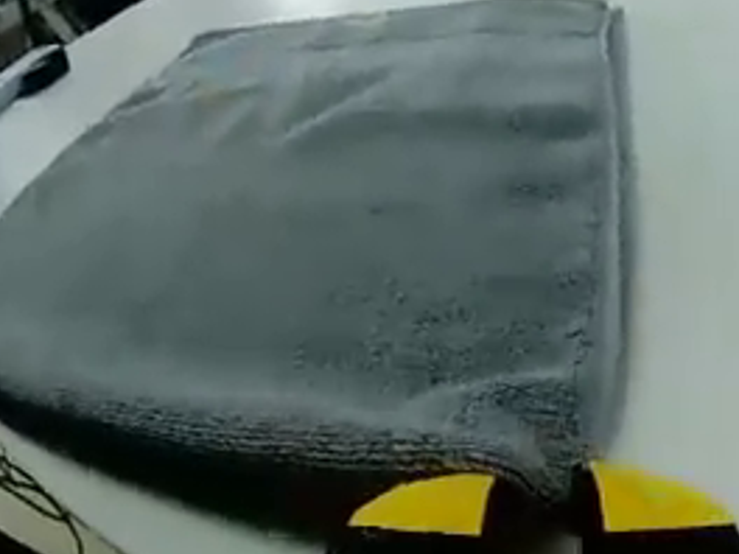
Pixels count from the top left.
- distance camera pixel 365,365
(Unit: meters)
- 0.172 meters
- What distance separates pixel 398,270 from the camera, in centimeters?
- 20.1 centimeters
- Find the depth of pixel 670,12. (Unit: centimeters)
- 33.1 centimeters
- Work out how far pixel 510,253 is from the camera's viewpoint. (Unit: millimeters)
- 193 millimeters
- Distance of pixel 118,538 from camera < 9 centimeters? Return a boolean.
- False
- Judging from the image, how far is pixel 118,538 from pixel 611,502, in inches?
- 5.6 inches
